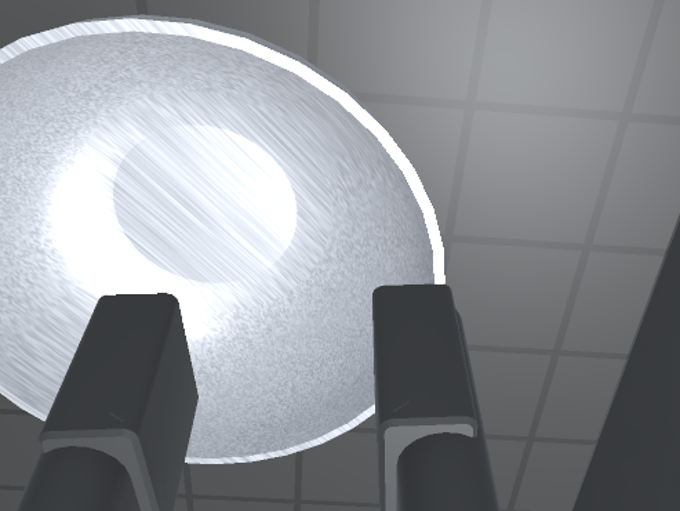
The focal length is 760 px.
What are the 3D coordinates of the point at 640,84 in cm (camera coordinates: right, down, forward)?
(9.5, -5.4, 23.8)

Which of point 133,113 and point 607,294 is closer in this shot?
point 133,113

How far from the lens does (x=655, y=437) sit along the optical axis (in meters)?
1.047

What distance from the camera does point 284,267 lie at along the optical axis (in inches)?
10.88

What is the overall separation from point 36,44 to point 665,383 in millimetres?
1016

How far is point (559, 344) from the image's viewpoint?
0.980 feet

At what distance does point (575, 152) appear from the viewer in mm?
252

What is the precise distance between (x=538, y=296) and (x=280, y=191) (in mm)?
106

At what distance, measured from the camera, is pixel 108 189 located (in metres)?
0.261

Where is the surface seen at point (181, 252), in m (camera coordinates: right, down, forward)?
(-0.056, -0.001, 0.275)

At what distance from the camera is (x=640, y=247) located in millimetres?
272

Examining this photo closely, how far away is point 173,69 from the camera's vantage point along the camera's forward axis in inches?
9.03

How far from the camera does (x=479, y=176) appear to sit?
0.258 m

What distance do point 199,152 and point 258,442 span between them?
0.339 feet

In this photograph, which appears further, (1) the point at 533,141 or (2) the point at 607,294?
(2) the point at 607,294

